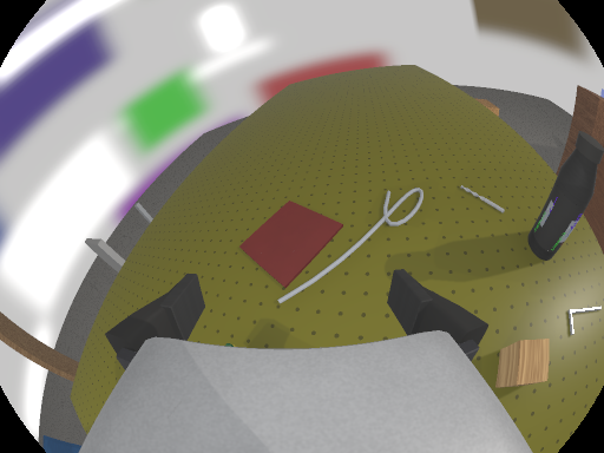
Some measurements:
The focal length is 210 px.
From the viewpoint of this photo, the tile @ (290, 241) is 252mm away.
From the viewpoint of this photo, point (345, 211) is 262mm away.
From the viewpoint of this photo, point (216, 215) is 354mm away.
